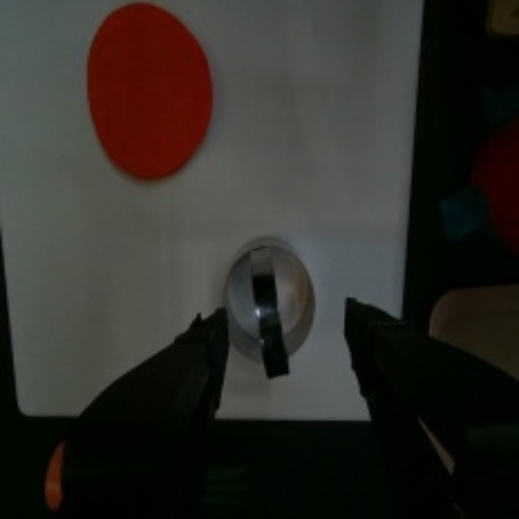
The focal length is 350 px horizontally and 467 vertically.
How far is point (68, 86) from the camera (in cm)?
22.1
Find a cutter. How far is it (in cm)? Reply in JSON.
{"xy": [269, 303], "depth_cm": 18.2}
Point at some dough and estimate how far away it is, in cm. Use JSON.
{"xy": [151, 90], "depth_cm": 21.8}
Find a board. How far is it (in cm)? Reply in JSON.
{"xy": [318, 128], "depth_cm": 22.8}
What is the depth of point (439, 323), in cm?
24.6
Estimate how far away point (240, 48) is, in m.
0.22
